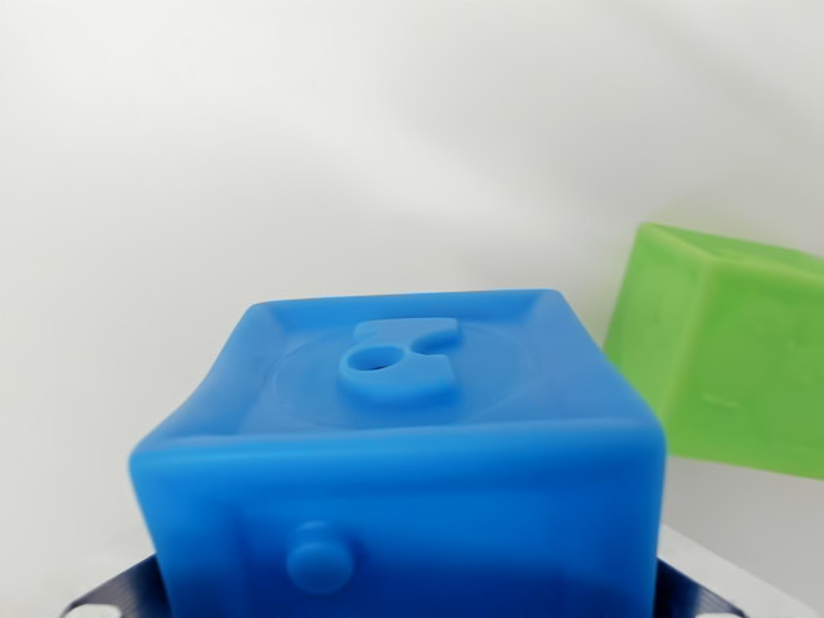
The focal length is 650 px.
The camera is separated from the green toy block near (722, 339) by 16.3 cm.
